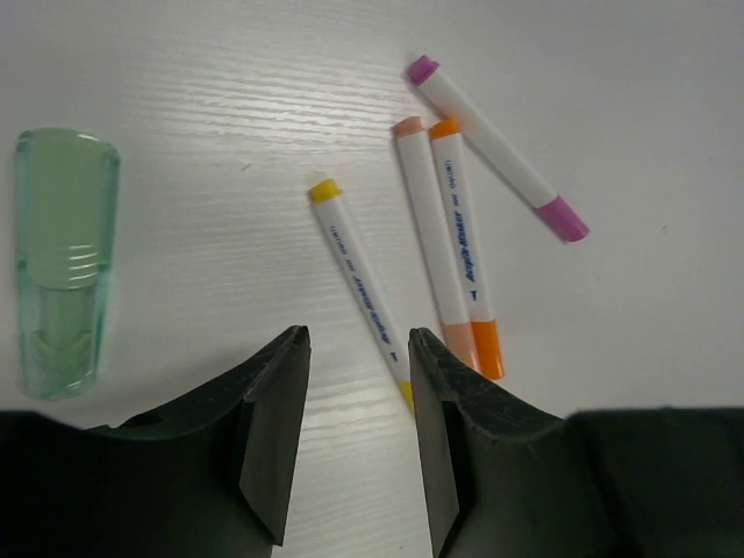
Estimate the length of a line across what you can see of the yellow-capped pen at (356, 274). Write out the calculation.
True size ~ 10.9 cm
Edge pixels: (320, 183), (412, 411)
Size in pixels = sqrt((412 - 320)**2 + (411 - 183)**2) = 246 px
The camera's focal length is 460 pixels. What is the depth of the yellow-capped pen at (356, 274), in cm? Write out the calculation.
Depth = focal length * true size / size in pixels = 460 * 10.9 / 246 = 20.4 cm
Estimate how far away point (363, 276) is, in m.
0.19
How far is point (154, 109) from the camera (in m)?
0.16
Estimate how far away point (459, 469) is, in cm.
6.3
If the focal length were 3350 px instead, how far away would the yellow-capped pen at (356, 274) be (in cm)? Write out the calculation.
Depth = focal length * true size / size in pixels = 3350 * 10.9 / 246 = 148.4 cm
